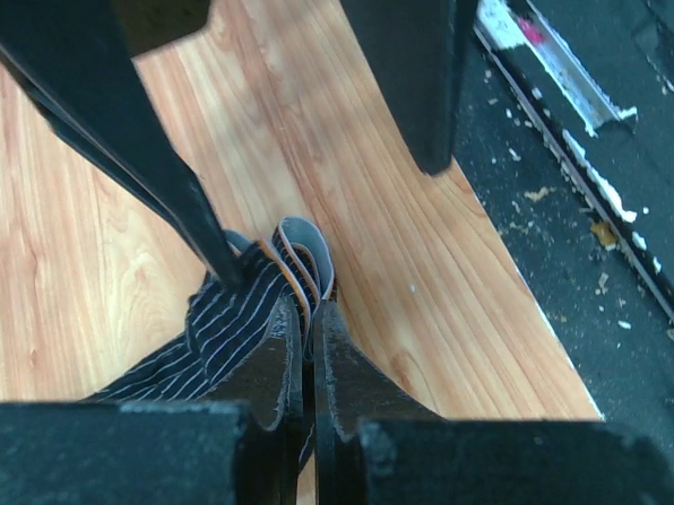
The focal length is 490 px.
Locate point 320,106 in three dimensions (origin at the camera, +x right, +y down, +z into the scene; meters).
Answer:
(-0.008, -0.072, 0.241)

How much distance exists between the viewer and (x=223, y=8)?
28.3 cm

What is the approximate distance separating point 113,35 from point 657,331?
0.656 feet

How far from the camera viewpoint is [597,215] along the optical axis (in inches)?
7.96

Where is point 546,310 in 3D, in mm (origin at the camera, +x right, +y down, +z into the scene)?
(85, 23, 201)

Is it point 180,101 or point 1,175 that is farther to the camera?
point 1,175

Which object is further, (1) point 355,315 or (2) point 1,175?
(2) point 1,175

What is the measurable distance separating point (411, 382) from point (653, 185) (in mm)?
114

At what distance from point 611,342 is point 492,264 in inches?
2.10

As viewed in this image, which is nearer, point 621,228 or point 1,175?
point 621,228

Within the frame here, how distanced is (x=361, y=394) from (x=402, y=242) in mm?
134

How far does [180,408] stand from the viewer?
0.034m

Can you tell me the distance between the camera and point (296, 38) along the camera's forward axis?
256 mm

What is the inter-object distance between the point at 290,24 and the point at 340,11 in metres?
0.030

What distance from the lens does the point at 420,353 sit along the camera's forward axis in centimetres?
19.7

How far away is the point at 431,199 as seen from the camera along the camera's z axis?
20.9 centimetres

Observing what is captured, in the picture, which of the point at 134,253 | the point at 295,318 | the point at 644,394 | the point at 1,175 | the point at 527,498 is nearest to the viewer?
the point at 527,498

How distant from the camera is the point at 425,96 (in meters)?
0.165

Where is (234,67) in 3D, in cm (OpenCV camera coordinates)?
(-5.7, -10.3, 26.9)

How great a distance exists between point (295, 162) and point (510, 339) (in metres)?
0.127

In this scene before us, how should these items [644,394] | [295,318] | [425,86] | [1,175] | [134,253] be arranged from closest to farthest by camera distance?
[295,318]
[425,86]
[644,394]
[134,253]
[1,175]

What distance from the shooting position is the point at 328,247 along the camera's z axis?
0.728 feet

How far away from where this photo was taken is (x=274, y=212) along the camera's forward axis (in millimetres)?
238
